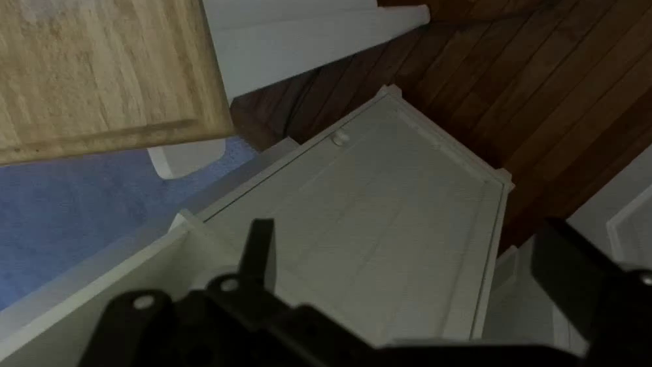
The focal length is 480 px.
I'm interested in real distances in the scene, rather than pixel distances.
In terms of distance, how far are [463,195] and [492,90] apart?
0.34 m

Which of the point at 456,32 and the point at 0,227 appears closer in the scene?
the point at 456,32

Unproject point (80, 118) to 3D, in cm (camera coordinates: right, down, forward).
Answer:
(-22.0, -5.9, 42.5)

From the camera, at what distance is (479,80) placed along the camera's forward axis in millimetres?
1215

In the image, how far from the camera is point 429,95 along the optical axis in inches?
50.19

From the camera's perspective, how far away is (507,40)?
45.72 inches

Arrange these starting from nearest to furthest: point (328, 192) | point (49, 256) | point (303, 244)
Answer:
1. point (303, 244)
2. point (328, 192)
3. point (49, 256)

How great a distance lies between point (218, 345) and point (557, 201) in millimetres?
1288

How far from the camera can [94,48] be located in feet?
1.29

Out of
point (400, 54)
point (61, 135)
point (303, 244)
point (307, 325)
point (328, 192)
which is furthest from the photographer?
point (400, 54)

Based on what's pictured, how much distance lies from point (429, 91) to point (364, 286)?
2.614 feet

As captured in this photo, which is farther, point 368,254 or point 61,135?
point 368,254

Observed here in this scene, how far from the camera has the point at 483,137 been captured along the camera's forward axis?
125.8cm

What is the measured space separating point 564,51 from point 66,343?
3.770 feet

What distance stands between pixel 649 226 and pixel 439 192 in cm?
38.0

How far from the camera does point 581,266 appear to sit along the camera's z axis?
5.31 inches

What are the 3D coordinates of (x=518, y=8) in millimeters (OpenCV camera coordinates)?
(449, -407, 1129)

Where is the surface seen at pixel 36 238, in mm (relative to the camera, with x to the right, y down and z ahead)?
(-1039, 198, 1706)

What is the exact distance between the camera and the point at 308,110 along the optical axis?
142.5cm

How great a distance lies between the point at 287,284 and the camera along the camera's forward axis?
533 millimetres

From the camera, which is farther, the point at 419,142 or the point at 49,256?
the point at 49,256

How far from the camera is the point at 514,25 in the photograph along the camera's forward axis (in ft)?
3.76

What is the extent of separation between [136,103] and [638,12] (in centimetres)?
109.4
